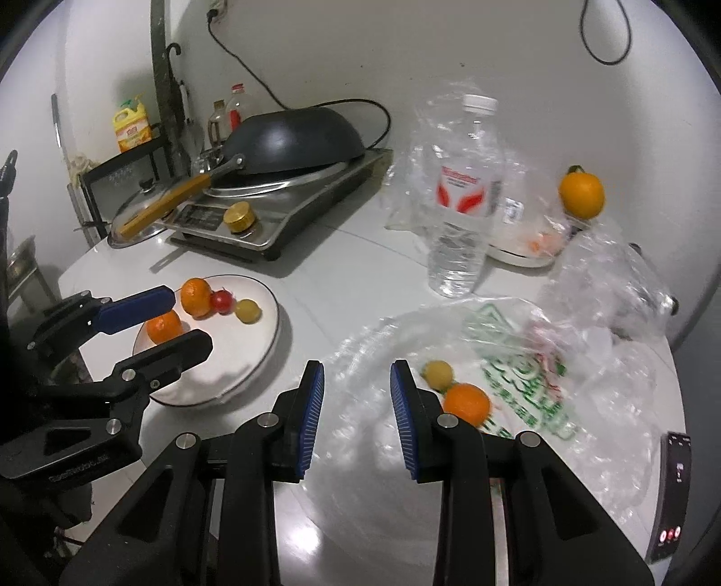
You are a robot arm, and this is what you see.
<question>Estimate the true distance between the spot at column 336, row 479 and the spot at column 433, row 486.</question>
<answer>Somewhere around 7.3 centimeters.</answer>
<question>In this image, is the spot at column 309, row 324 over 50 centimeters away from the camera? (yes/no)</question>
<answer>no</answer>
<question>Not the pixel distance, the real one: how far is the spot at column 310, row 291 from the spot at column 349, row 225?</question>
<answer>Just about 17.2 centimeters.</answer>
